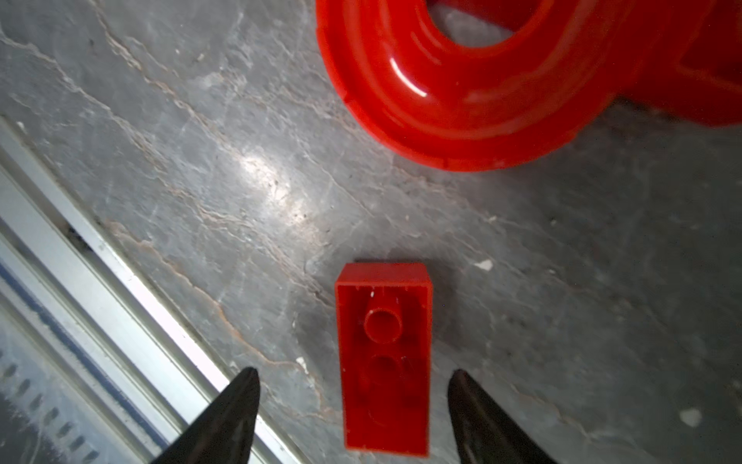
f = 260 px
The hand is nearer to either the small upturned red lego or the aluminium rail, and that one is the small upturned red lego.
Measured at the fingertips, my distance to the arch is 10 centimetres.
